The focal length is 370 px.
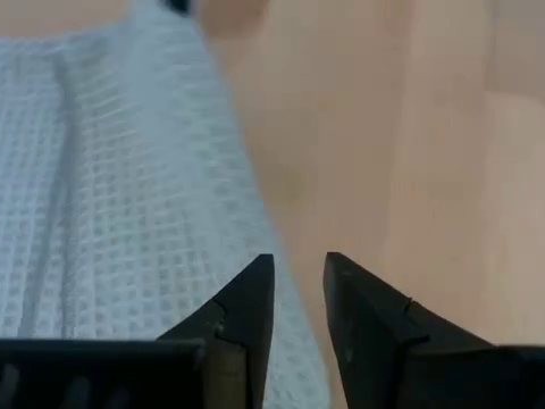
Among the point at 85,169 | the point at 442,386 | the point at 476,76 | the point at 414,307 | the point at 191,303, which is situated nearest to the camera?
the point at 442,386

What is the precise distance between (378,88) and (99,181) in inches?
6.39

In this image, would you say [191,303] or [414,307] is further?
[191,303]

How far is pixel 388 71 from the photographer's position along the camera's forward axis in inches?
8.64

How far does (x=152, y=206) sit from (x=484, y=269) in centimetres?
16.1

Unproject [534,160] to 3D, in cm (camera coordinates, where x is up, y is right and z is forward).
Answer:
(2.3, 13.9, 19.6)

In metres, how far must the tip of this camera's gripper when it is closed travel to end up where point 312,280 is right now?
0.065

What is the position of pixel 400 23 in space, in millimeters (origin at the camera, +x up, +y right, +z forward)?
(115, 81, 234)

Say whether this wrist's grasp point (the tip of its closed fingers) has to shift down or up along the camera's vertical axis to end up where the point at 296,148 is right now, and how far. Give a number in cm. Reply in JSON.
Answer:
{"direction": "up", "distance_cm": 5.0}

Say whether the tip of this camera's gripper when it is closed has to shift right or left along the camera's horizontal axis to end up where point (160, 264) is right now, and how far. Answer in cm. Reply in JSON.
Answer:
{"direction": "left", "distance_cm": 6.0}

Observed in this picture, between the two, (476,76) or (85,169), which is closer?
(85,169)

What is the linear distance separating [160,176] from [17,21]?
6.35 inches

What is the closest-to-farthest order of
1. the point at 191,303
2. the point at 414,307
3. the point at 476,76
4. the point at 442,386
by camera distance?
the point at 442,386 < the point at 414,307 < the point at 191,303 < the point at 476,76

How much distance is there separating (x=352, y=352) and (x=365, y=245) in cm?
10.2

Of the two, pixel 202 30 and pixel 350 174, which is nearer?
pixel 350 174

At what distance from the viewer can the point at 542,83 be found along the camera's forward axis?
0.708 ft

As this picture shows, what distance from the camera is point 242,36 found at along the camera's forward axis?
0.230 m

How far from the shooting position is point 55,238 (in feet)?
0.571

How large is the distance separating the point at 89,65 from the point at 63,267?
0.390ft

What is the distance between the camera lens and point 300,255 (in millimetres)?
176

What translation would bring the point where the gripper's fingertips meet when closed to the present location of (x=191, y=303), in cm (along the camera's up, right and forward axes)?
(-2.4, -4.4, 5.1)

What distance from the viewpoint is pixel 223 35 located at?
23.0 cm

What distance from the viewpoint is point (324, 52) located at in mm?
225

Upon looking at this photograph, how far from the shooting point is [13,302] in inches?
6.48

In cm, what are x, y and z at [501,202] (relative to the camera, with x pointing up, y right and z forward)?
(0.1, 11.6, 18.7)

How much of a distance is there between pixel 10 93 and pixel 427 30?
0.835 feet

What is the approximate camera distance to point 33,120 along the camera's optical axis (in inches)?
7.88
